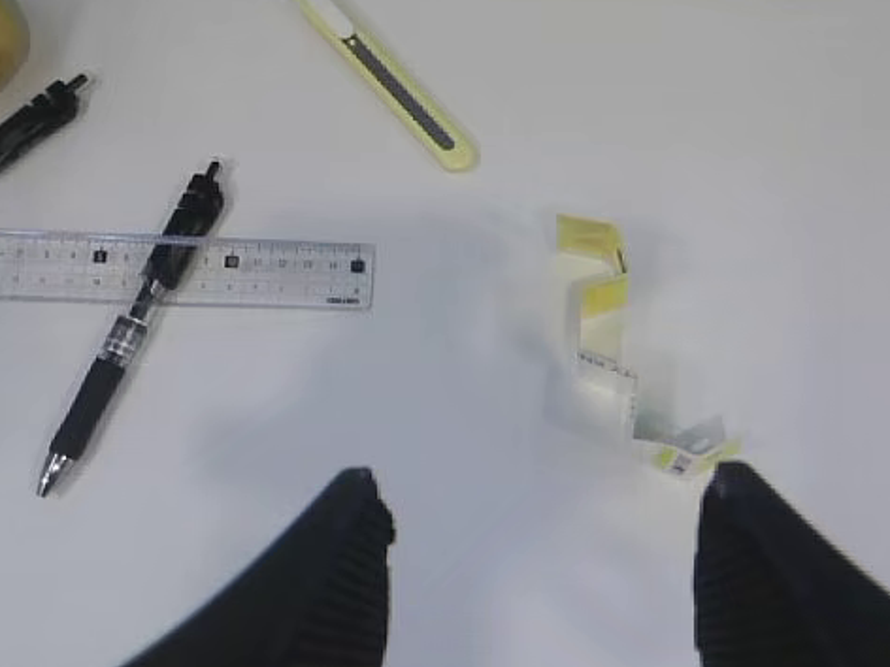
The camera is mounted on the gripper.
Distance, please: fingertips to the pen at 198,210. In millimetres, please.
About 307 millimetres from the pen at 198,210.
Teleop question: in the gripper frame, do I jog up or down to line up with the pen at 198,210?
Move down.
